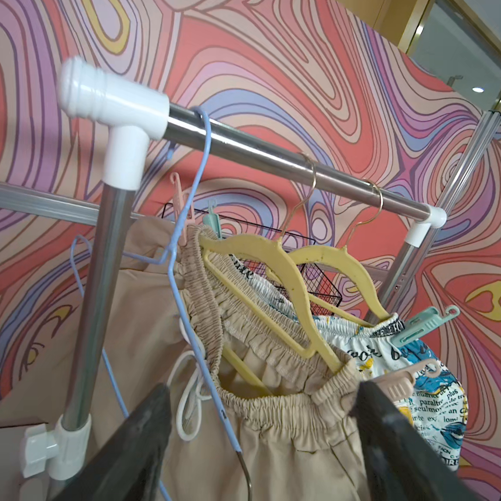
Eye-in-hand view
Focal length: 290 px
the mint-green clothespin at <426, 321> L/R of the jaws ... right
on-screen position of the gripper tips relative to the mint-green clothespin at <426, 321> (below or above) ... below
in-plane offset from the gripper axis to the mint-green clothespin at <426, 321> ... 178mm right, then 136mm down
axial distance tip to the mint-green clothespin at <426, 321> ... 183mm
